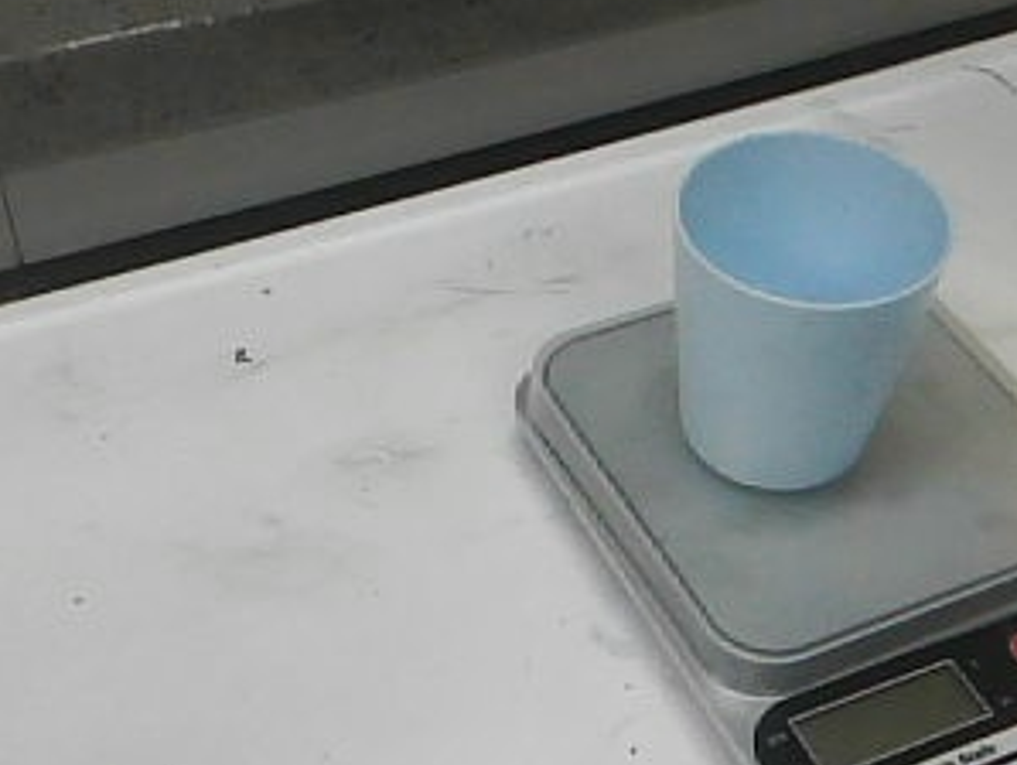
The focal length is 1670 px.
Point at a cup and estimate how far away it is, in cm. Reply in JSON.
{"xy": [810, 233], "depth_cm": 48.0}
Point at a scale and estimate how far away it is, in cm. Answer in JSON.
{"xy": [940, 619], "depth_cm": 47.4}
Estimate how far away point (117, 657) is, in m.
0.49
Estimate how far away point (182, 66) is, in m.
0.56
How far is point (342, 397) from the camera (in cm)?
56.9
